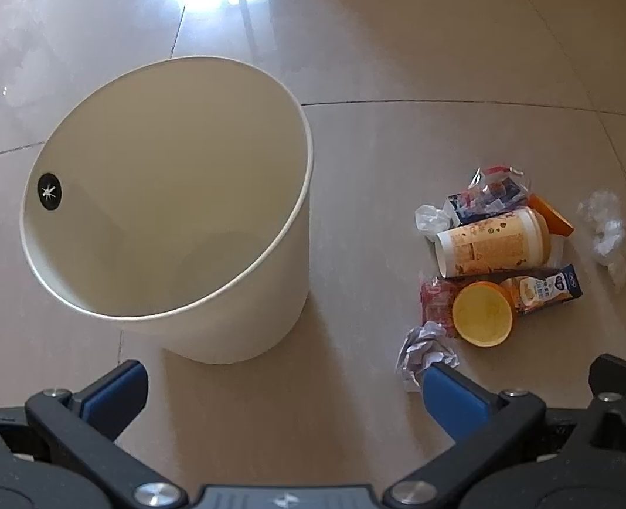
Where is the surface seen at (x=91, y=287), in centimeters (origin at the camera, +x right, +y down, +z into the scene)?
(-21.0, 3.1, 37.7)

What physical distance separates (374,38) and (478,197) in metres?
0.40

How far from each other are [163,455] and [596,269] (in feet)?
2.04

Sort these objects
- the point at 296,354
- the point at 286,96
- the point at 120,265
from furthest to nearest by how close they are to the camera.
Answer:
the point at 296,354 > the point at 120,265 > the point at 286,96

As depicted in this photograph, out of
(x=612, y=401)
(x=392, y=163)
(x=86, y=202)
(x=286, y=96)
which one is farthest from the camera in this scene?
(x=392, y=163)

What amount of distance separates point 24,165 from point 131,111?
1.495 feet

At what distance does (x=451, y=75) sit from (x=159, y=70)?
1.721ft

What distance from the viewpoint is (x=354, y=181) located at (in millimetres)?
599

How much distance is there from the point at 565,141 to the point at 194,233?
1.963 feet

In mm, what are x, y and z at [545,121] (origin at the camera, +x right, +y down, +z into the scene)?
(397, -224, 640)

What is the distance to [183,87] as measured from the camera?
1.228ft

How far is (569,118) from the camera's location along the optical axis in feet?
2.11

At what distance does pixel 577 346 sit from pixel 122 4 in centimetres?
114.3

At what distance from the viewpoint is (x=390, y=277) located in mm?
536

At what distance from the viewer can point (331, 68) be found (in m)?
0.70

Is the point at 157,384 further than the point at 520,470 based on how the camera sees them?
Yes

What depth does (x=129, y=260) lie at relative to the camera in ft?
1.53

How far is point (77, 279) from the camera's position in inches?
13.72

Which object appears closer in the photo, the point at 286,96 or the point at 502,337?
the point at 286,96

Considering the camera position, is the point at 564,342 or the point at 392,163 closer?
the point at 564,342

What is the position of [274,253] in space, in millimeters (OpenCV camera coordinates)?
(-25, -1, 276)

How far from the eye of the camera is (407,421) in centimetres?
46.2

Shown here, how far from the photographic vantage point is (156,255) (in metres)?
0.51
